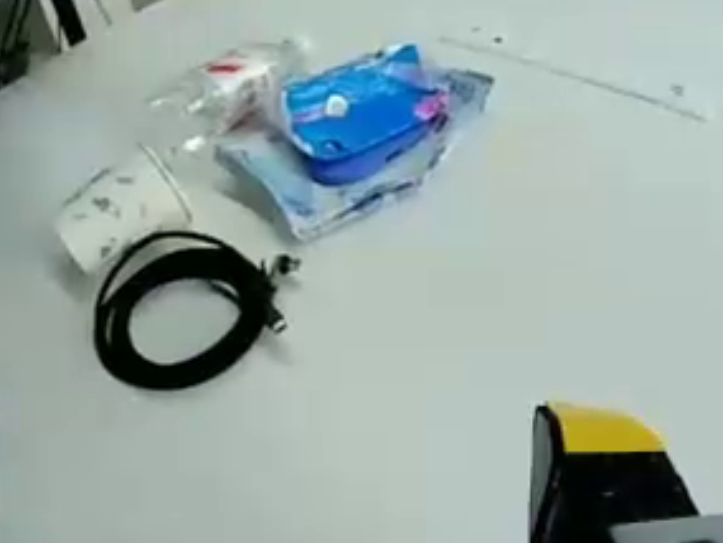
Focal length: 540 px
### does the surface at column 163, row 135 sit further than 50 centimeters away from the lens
No

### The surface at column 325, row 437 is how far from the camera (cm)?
26.3

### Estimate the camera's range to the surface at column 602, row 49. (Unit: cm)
49.0

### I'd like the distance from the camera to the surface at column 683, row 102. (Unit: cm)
42.3

